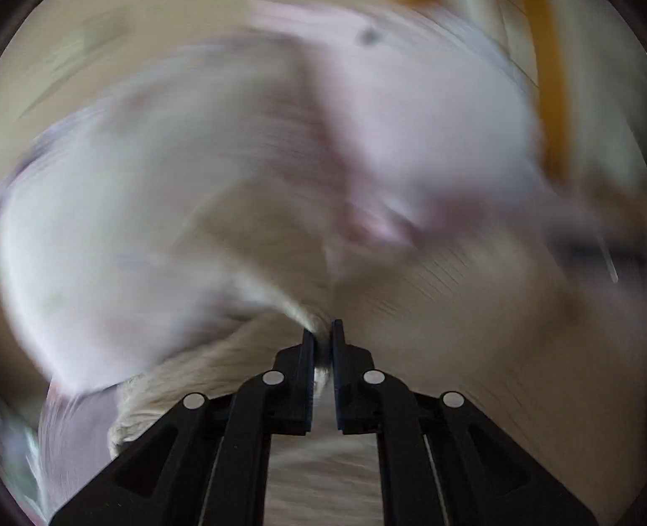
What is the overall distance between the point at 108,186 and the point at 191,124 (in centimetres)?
10.9

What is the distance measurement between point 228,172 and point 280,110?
3.83 inches

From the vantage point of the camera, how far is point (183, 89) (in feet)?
0.647

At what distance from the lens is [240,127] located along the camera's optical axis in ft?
0.785

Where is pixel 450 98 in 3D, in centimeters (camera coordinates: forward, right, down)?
(26.3, 16.9, -22.0)

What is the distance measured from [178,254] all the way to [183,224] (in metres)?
0.030

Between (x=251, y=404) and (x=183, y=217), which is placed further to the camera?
(x=183, y=217)

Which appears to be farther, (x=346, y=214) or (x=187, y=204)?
(x=346, y=214)

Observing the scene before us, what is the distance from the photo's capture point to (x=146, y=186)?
20.6cm

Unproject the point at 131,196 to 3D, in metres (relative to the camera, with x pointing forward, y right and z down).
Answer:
(0.200, -0.193, -0.067)

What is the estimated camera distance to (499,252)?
0.246 meters

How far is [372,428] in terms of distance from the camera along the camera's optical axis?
0.210 ft

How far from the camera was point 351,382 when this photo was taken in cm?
7.8

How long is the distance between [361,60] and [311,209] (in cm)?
22.1

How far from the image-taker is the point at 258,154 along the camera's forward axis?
9.90 inches

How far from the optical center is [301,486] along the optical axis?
10.9cm

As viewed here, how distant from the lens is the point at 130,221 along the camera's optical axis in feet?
0.669

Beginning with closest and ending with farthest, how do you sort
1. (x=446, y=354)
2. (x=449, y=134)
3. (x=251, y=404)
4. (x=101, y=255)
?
(x=251, y=404), (x=446, y=354), (x=101, y=255), (x=449, y=134)

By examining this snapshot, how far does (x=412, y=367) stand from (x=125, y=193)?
0.299 m

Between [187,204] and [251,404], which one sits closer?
[251,404]

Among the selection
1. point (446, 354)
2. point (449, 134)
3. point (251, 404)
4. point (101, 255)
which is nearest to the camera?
point (251, 404)

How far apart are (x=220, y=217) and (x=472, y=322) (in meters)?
0.244

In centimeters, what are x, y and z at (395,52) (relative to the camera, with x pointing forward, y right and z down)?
(24.5, 9.5, -27.9)
